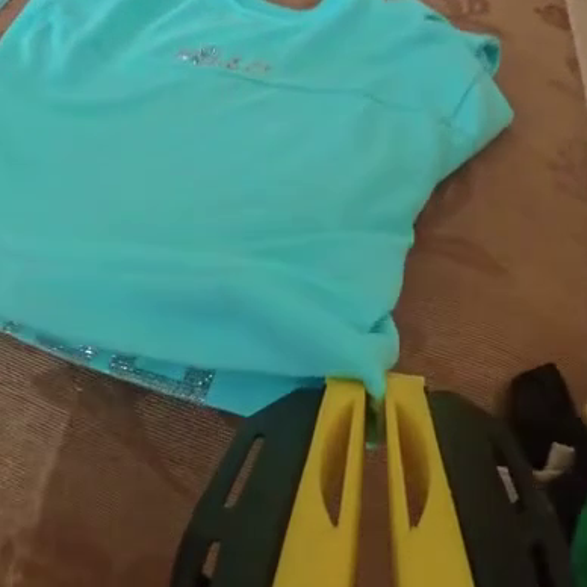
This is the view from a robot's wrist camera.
How far off is point (58, 55) from whoever took this picture? Estimated at 433 millimetres.
Point (515, 339) and point (188, 86): which of them is farther from the lens? It's point (188, 86).
I'd like to know the distance between point (120, 445) and point (515, 339). About 317 millimetres.
From the camera's point of view, is point (410, 341) more than 700 millimetres away? Answer yes or no. No
How much distance separates the camera from point (431, 212)? It's about 374 millimetres away.
What depth would a depth sensor at the camera report for point (120, 445)? 280 millimetres, roughly.
Would you say point (14, 441) sits under 600 millimetres away from the camera? Answer yes or no. Yes
What is the direct line distance between point (58, 55) and point (410, 341)? I get 501 millimetres.
